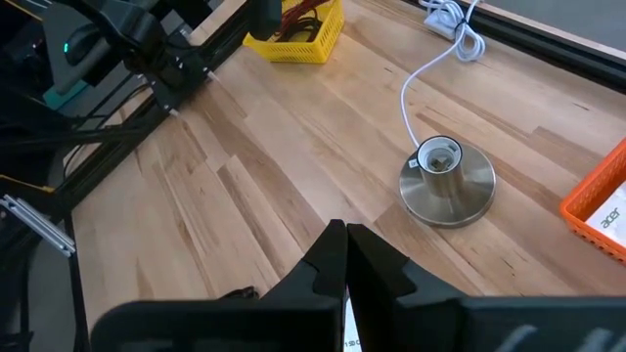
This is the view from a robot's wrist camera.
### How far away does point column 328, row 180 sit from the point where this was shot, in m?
0.431 m

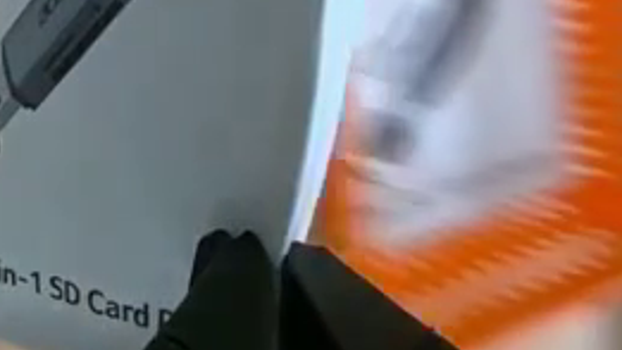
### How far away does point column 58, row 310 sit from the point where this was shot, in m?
0.116 m

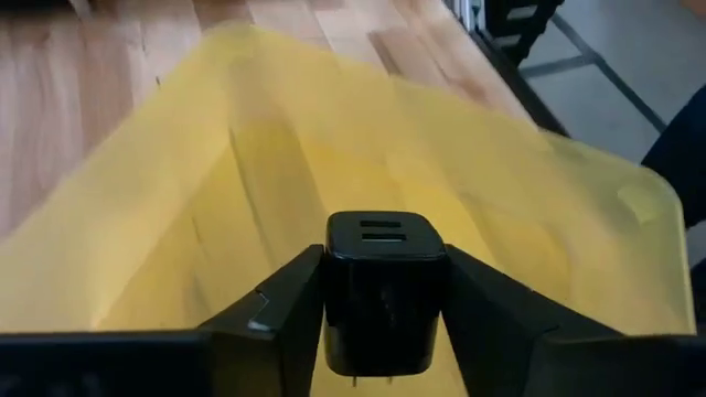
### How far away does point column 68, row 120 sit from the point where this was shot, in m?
0.231 m

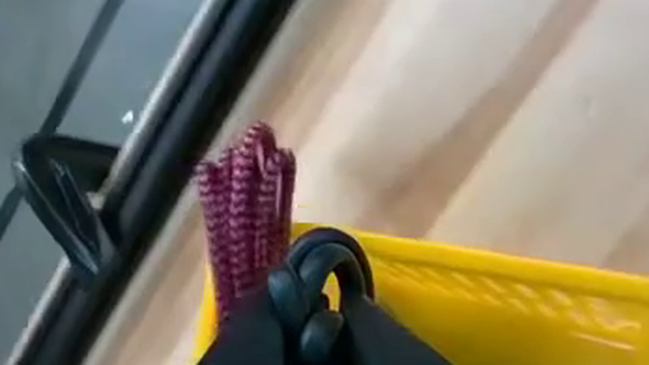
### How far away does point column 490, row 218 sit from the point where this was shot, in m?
0.185 m

